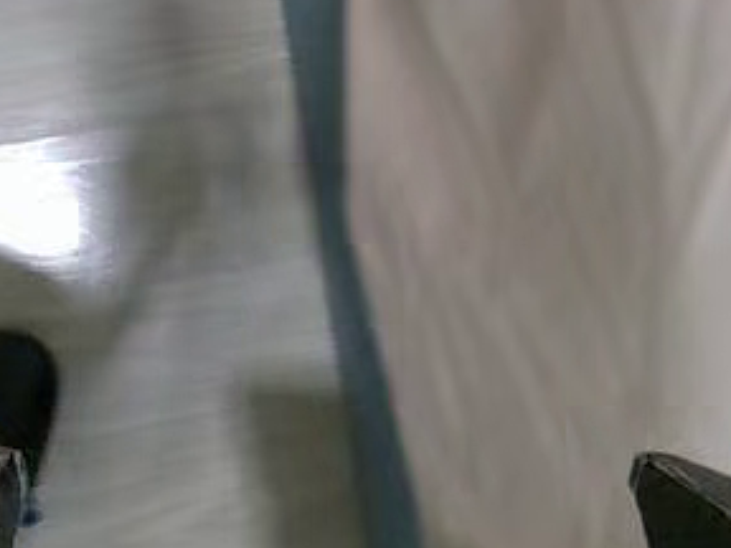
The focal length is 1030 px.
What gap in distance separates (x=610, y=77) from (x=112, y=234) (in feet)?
1.35

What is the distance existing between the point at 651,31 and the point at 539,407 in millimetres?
136

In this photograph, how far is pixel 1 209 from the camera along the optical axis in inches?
24.12

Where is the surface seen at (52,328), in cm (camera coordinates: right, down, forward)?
(-19.8, 3.4, 63.0)

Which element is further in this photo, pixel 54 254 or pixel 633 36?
pixel 54 254

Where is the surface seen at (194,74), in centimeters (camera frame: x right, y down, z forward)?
(-10.6, -12.3, 63.5)

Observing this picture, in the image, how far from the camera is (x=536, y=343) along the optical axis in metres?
0.35

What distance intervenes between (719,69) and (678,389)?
0.282 feet

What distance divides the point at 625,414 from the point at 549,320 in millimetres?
43

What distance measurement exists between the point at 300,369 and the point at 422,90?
320mm

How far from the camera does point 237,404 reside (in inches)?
26.40

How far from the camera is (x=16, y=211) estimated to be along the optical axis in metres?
0.61

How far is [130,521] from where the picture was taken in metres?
0.66

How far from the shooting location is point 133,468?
25.84 inches

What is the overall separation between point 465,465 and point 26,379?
313 millimetres

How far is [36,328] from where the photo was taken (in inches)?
24.71

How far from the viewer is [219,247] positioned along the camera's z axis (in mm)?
653

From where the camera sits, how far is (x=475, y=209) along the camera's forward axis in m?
0.37

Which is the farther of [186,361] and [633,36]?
[186,361]

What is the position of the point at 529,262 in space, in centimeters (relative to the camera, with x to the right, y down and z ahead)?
(5.3, -0.3, 34.5)
